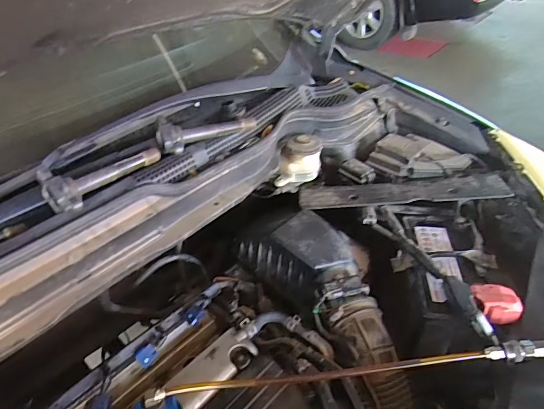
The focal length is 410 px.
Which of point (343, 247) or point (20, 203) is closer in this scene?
point (20, 203)

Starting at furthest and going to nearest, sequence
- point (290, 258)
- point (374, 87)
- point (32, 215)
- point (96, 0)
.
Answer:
point (374, 87), point (290, 258), point (32, 215), point (96, 0)

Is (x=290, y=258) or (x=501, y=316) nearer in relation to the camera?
(x=501, y=316)

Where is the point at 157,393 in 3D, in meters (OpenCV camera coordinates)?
(-0.146, 0.240, 0.519)

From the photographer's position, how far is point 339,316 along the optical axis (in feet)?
2.085

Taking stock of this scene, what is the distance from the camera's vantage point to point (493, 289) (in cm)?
61.8

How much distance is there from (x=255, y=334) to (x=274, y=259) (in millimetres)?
152

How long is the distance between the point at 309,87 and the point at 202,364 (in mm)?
623

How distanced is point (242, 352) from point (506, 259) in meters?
0.529

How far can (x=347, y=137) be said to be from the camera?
91.2 centimetres

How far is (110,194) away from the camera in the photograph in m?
0.580

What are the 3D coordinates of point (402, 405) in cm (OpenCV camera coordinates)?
(18.7, 28.8, 58.5)

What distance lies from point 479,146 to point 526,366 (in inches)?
20.08

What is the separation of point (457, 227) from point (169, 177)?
0.522m

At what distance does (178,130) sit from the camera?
0.656 meters

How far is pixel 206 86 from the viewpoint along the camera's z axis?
799mm

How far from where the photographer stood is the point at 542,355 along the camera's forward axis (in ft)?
1.749

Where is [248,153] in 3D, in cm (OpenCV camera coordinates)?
(-4.1, -9.0, 72.1)

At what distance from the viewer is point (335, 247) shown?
72.5 cm

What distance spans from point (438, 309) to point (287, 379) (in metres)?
0.257

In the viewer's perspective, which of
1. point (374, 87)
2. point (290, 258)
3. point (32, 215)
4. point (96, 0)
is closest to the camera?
point (96, 0)

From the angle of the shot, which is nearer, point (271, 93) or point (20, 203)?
point (20, 203)

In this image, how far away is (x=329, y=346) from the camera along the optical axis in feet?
2.080
